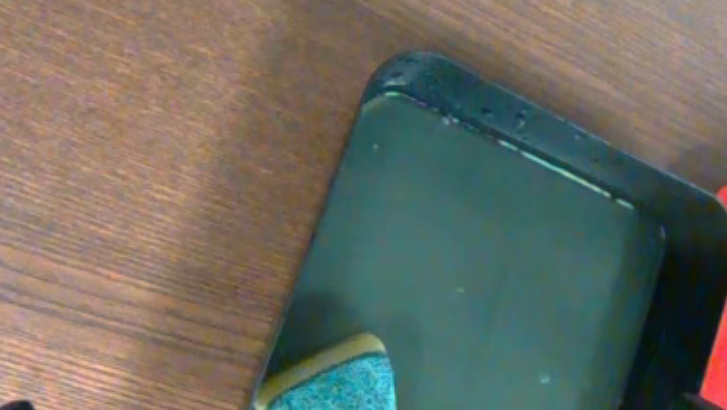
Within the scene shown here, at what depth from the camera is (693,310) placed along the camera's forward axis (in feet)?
0.95

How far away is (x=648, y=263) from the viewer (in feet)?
1.03

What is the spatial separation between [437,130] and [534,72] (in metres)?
0.06

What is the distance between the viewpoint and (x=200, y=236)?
10.00 inches

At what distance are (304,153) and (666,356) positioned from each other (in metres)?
0.19

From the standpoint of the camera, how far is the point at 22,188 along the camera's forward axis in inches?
9.27

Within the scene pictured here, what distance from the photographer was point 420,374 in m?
0.28

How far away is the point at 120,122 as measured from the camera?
24.7cm

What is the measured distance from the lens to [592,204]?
1.007 ft

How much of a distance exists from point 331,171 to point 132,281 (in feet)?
0.30

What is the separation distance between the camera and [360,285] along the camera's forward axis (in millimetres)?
271

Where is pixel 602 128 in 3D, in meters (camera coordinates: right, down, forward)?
(0.120, -0.038, 0.316)

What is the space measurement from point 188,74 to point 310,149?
0.193 ft

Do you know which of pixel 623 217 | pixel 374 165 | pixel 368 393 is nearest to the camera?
pixel 368 393

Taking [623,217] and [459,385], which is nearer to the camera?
[459,385]

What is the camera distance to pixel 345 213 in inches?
10.65

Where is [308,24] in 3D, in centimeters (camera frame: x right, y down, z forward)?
(-2.4, -7.9, 27.3)

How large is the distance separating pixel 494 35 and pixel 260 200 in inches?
5.39

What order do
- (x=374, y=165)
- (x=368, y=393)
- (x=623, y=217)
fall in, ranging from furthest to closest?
(x=623, y=217) → (x=374, y=165) → (x=368, y=393)

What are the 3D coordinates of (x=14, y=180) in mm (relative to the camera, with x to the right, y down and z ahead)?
(-132, -9, 235)

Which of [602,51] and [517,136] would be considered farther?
[602,51]

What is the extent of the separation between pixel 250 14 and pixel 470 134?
111mm

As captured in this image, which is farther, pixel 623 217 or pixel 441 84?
pixel 623 217
